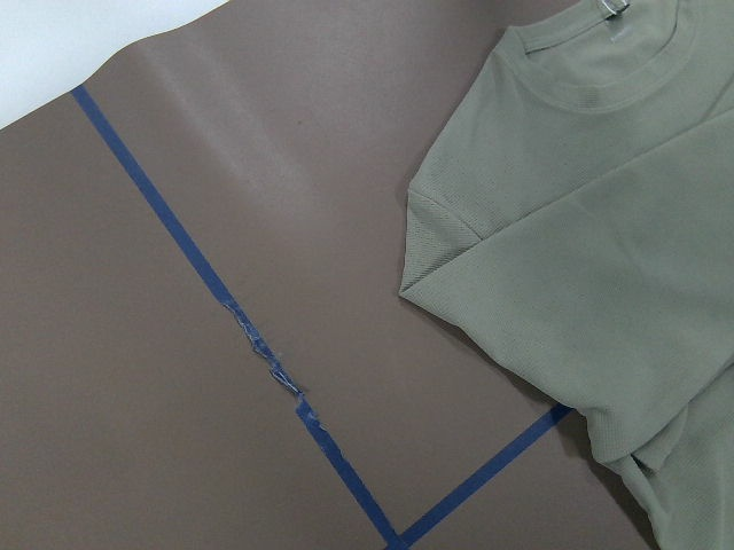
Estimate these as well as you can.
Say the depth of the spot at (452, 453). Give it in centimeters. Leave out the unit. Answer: 36.8
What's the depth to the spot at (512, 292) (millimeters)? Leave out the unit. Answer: 393
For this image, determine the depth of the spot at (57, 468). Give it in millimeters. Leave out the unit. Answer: 344
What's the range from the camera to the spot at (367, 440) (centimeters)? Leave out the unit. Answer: 36.5
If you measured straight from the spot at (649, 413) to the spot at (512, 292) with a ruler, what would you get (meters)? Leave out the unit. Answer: 0.128
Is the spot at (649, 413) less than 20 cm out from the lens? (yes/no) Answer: No
